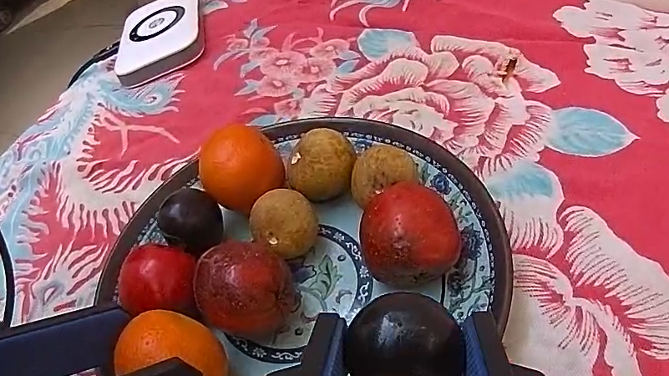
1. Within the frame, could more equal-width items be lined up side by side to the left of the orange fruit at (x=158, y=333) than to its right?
No.
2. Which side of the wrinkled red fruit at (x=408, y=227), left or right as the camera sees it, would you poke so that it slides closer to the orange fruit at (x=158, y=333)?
Right.
